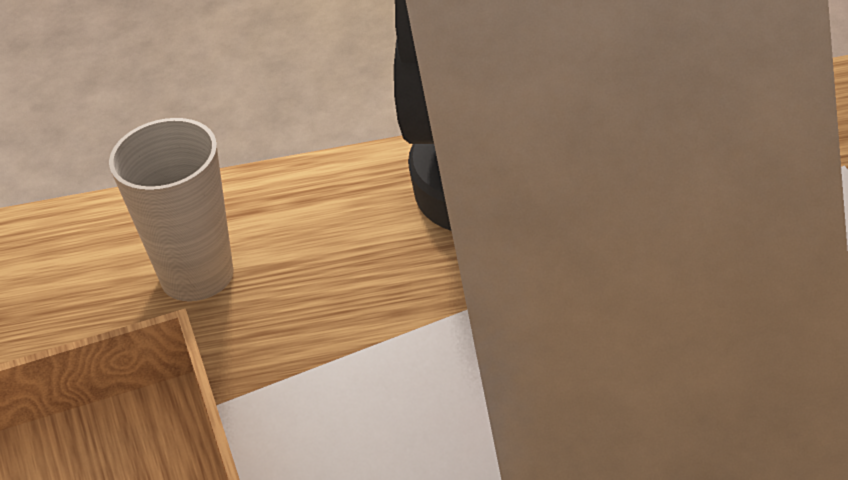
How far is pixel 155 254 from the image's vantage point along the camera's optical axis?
6.509ft

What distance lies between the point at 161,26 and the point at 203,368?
2.005 metres

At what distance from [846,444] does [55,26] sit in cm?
234.5

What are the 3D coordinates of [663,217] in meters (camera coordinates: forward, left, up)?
(1.572, -0.131, 0.012)

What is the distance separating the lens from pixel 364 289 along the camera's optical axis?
199.2 centimetres

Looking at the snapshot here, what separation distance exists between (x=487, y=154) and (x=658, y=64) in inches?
4.24

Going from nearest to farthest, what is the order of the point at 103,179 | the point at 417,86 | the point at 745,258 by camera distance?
the point at 745,258, the point at 417,86, the point at 103,179

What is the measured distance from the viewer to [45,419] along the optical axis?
1.940 m

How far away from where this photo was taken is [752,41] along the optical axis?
1491 millimetres

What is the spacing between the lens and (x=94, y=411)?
1.939 metres

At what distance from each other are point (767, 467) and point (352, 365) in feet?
1.134

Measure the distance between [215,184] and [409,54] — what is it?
0.520ft

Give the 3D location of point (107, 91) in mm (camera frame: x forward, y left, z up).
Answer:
(3751, 412, 193)

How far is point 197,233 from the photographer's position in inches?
77.38

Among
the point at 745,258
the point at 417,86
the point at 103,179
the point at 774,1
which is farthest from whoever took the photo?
the point at 103,179

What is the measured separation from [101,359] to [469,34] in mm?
530

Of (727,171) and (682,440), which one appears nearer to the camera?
(727,171)

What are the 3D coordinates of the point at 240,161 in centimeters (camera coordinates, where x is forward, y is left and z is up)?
(360.1, 22.9, 9.8)

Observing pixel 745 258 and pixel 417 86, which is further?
pixel 417 86

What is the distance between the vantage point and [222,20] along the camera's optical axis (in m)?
3.827

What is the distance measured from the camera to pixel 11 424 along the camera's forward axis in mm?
1938

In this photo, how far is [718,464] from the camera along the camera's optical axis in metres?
1.701

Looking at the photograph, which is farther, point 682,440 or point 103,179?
point 103,179
